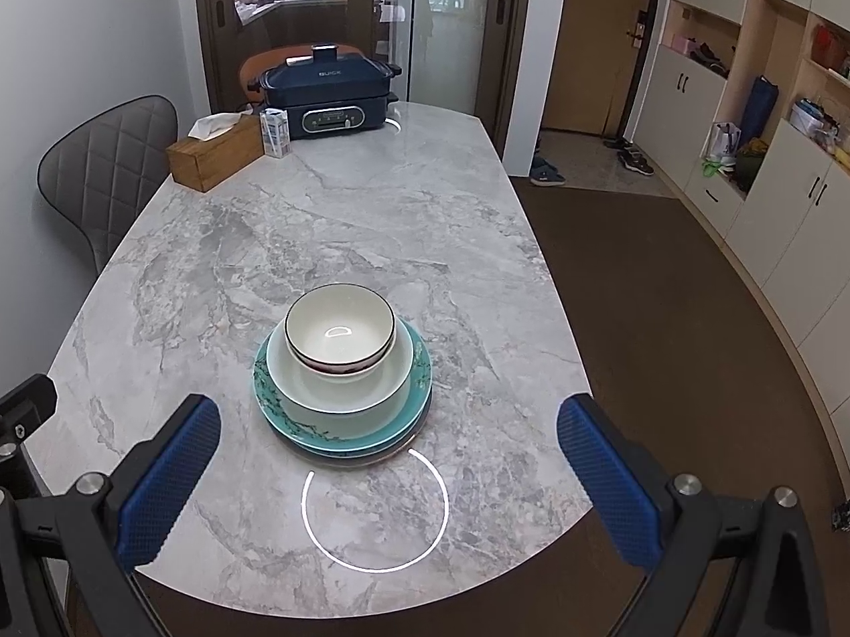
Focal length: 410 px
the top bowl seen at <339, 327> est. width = 11 cm
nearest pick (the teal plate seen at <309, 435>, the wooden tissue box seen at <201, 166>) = the teal plate
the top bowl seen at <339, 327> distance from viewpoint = 43 cm
